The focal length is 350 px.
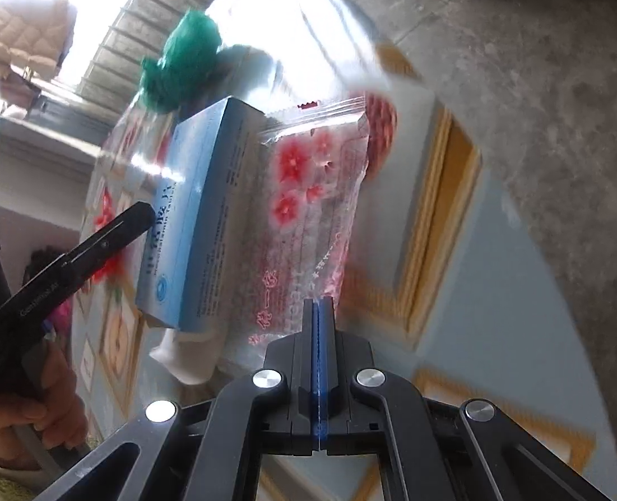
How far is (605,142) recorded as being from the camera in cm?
39.3

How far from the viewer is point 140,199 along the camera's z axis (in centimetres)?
33.3

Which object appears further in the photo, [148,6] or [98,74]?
[98,74]

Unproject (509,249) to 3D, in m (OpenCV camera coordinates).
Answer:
(0.064, 0.001, 0.098)

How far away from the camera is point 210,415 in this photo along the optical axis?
0.230 ft

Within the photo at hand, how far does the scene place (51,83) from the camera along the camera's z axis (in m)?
1.331

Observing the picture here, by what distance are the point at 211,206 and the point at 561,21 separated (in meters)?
0.773

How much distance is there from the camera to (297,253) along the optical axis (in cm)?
15.5

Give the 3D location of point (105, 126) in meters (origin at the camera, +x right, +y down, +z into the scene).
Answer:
(-1.119, -0.654, 1.566)

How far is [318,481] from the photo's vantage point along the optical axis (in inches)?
4.83

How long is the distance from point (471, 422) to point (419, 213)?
0.078 metres

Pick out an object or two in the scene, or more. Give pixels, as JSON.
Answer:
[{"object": "clear flowered wrapper", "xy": [307, 205]}]

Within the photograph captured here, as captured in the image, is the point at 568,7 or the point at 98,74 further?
the point at 98,74

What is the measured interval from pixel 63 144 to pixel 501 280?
148.0 cm

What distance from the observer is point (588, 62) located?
1.347 ft

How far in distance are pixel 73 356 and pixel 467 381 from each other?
22.21 inches

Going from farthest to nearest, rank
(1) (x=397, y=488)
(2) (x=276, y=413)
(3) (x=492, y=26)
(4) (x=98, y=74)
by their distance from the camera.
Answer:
(4) (x=98, y=74), (3) (x=492, y=26), (2) (x=276, y=413), (1) (x=397, y=488)

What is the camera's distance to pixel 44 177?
1.093 meters
